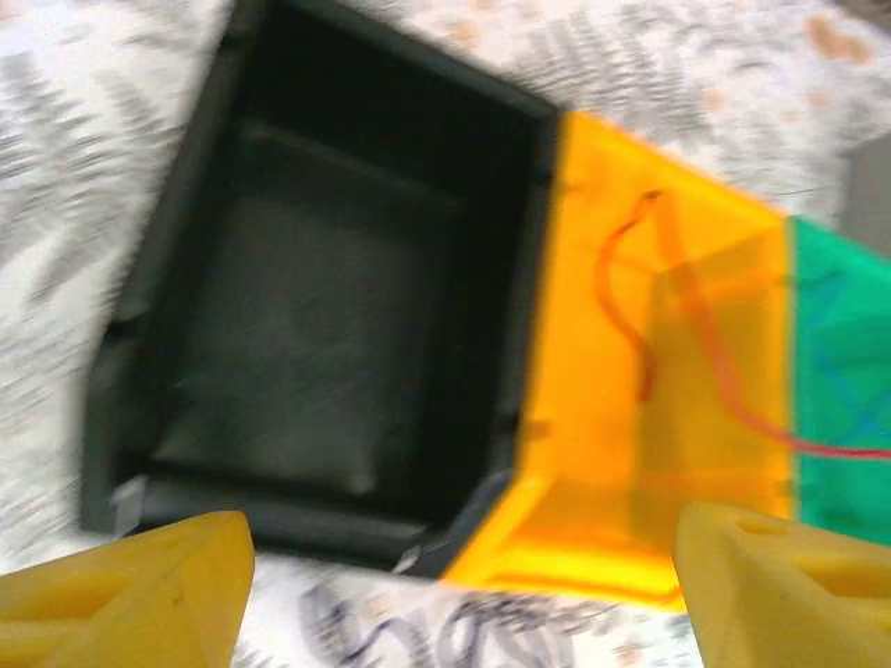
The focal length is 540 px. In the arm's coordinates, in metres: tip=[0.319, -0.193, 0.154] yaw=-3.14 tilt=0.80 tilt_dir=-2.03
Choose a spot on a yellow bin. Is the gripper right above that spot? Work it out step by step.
Yellow bin: pixel (655, 432)
Where the gripper would land: (339, 505)
Error right in the image ≈ 0.165 m
Error up in the image ≈ 0.028 m
Image right, in the arm's axes = (cos(yaw), sin(yaw)) = (cos(-3.14), sin(-3.14)) = (-1.000, -0.002)
Image up, in the arm's axes = (-sin(yaw), cos(yaw)) = (0.002, -1.000)
Move = error right × image right + error up × image up = 0.165 × (-1.000, -0.002) + 0.028 × (0.002, -1.000) = (-0.165, -0.028) m
Goal = tip + move = (0.319, -0.193) + (-0.165, -0.028) = (0.154, -0.221) m
Length of the move = √((-0.165)² + (-0.028)²) = 0.167 m
Lined up (within 0.02 m)? 0.167 ≥ 0.02, so no
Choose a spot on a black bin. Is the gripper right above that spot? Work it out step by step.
Black bin: pixel (334, 306)
Where the gripper would land: (339, 505)
Error right in the image ≈ 0.004 m
Error up in the image ≈ 0.079 m
Image right, in the arm's axes = (cos(yaw), sin(yaw)) = (cos(-3.14), sin(-3.14)) = (-1.000, -0.002)
Image up, in the arm's axes = (-sin(yaw), cos(yaw)) = (0.002, -1.000)
Move = error right × image right + error up × image up = 0.004 × (-1.000, -0.002) + 0.079 × (0.002, -1.000) = (-0.004, -0.079) m
Goal = tip + move = (0.319, -0.193) + (-0.004, -0.079) = (0.315, -0.272) m
Length of the move = √((-0.004)² + (-0.079)²) = 0.079 m
Lined up (within 0.02 m)? 0.079 ≥ 0.02, so no
